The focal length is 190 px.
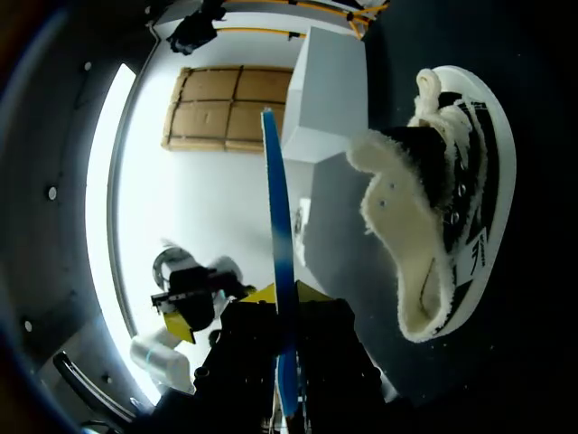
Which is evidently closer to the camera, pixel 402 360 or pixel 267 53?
pixel 402 360

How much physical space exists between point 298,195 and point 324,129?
48.31 inches

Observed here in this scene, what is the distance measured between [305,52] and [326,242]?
1.765 feet

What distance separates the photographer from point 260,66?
1.28 m

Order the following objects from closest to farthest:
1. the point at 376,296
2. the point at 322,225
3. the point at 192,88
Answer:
the point at 376,296
the point at 322,225
the point at 192,88

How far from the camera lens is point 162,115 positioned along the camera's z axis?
1305 mm

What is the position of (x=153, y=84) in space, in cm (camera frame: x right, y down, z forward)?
(-139.6, -133.5, 123.8)

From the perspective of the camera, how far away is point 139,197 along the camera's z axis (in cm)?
133.8

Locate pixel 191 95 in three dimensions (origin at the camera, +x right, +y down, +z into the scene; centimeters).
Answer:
(-81.7, -100.1, 122.9)

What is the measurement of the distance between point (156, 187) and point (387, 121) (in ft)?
5.62

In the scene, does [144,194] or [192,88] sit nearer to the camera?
[192,88]

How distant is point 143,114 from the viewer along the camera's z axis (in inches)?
49.75

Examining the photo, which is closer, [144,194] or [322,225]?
[322,225]

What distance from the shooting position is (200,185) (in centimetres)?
143.0

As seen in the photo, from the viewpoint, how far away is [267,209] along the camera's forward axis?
5.028 ft

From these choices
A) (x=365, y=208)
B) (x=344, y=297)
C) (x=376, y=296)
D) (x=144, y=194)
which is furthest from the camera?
(x=144, y=194)

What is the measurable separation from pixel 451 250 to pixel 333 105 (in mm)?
333

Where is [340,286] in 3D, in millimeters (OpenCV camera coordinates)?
(114, 157, 391)

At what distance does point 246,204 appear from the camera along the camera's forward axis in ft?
4.93

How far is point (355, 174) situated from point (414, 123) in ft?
0.91

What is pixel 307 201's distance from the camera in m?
1.34

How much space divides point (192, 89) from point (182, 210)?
105.3cm

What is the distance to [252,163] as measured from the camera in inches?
58.03
